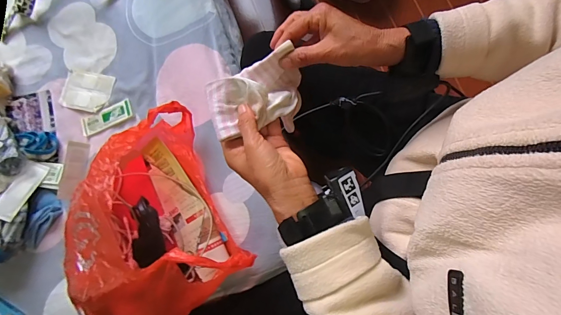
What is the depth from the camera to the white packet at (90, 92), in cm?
54.6
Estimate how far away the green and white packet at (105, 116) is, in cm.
53.3
